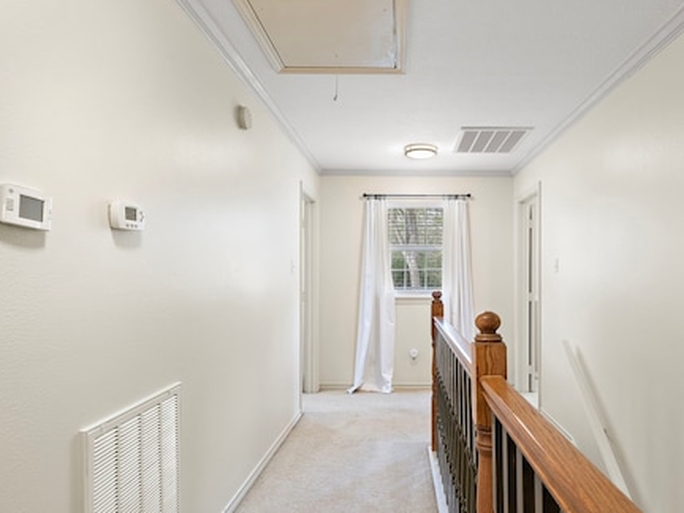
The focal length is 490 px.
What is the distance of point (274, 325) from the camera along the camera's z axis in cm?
339

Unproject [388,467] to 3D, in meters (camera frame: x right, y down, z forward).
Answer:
(0.30, 1.35, 3.04)

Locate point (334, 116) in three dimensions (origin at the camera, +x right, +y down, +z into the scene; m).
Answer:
(-0.03, -0.97, 3.49)

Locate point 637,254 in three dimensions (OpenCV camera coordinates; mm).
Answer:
(1564, -15, 2407)

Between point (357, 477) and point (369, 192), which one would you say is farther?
point (369, 192)

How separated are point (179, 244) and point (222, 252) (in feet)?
1.47

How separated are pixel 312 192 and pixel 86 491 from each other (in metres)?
3.77

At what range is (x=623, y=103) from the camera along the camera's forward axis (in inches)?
103

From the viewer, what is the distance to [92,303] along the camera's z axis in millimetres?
1461

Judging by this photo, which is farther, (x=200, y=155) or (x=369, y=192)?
(x=369, y=192)

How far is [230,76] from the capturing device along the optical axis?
258cm

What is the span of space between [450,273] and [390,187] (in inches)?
44.2

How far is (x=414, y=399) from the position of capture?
4721 mm

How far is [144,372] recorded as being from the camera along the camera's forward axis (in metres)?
1.71

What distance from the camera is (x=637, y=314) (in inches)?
93.6

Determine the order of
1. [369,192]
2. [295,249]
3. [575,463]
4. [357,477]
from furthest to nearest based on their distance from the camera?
[369,192] → [295,249] → [357,477] → [575,463]

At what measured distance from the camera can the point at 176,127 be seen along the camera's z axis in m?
1.99

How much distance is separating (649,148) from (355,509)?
2.40m

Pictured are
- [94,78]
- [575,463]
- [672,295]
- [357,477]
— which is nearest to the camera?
[575,463]

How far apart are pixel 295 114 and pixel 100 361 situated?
7.87 ft

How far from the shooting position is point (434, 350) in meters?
3.02

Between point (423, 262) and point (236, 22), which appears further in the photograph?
point (423, 262)

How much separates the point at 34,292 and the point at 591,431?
3.03 metres
